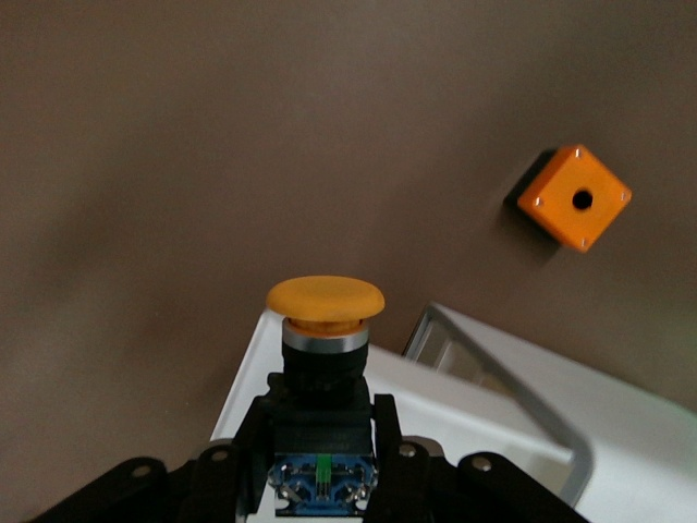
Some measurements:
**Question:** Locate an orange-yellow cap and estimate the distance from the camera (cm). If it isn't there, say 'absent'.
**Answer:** 325,298, 14.3 cm

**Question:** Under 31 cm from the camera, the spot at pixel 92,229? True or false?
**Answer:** false

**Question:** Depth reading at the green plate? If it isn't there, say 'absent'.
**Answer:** absent

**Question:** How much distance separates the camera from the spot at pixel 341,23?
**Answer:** Looks like 41.2 cm.

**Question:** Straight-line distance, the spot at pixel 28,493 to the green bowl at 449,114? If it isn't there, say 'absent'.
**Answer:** absent

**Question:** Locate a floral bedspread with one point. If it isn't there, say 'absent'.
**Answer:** absent

